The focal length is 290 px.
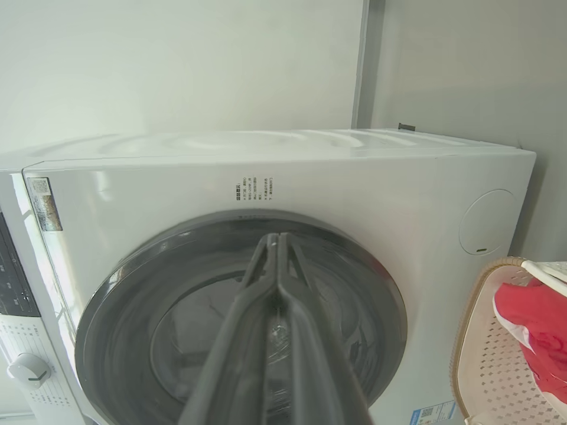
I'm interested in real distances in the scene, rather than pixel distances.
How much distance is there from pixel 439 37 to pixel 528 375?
0.74 meters

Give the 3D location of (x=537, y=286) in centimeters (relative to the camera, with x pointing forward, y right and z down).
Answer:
(35.1, 32.3, 9.4)

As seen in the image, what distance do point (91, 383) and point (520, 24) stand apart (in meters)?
0.89

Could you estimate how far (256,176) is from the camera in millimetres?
387

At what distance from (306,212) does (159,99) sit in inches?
28.64

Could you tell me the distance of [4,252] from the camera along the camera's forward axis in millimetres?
398

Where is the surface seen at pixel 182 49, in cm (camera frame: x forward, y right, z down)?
(87.7, -28.9, -46.4)

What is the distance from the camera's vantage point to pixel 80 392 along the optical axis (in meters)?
0.47

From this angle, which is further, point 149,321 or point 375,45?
point 375,45

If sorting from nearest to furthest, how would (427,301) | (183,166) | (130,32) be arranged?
(183,166) → (427,301) → (130,32)

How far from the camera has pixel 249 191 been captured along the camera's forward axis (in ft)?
1.28

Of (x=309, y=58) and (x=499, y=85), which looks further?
(x=309, y=58)

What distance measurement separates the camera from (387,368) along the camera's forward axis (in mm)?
475

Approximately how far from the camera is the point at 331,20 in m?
0.91

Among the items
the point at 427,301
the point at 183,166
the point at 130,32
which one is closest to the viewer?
the point at 183,166

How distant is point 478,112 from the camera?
0.59 meters

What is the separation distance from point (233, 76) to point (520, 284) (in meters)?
0.88

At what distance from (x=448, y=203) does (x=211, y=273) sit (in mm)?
367

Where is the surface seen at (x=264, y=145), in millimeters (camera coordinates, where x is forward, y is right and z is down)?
(517, -33, -115)

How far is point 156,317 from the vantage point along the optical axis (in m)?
0.42

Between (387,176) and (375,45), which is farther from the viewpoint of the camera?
(375,45)

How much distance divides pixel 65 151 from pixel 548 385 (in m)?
0.83

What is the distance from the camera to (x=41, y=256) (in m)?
0.39
